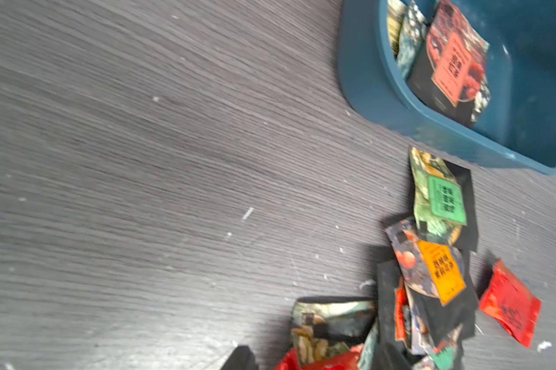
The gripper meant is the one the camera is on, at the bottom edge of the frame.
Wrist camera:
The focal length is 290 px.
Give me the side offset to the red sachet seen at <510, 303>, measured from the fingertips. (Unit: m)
Right 0.219 m
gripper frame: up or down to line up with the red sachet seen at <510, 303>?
Down
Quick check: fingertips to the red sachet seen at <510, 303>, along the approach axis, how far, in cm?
About 17.1 cm
